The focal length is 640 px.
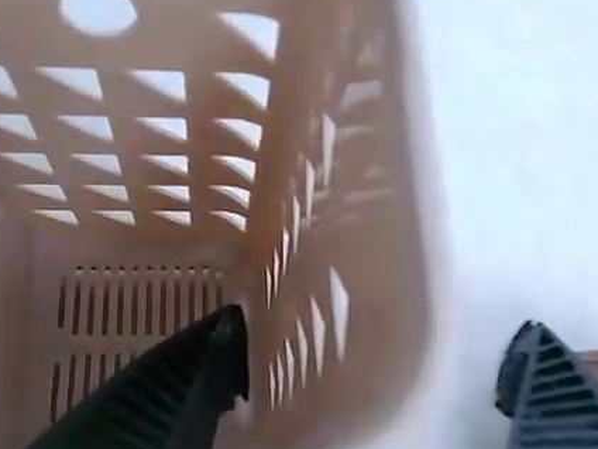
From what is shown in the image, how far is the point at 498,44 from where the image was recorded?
289 mm

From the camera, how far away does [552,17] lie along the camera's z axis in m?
0.30

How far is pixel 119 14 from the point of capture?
272 millimetres

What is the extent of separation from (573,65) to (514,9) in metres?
0.04

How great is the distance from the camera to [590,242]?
0.26 metres

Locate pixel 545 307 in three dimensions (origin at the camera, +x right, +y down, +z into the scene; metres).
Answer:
(0.093, 0.031, 0.249)

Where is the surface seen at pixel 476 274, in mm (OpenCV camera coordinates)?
(68, 19, 250)

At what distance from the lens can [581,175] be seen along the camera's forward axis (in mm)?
272

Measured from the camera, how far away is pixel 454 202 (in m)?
0.26

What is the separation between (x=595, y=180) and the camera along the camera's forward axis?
10.72 inches

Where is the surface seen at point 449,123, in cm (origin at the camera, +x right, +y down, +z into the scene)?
(6.3, -4.2, 27.4)

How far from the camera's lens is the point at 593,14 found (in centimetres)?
29.9

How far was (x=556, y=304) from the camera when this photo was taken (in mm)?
250

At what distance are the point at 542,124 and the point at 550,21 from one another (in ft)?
0.17
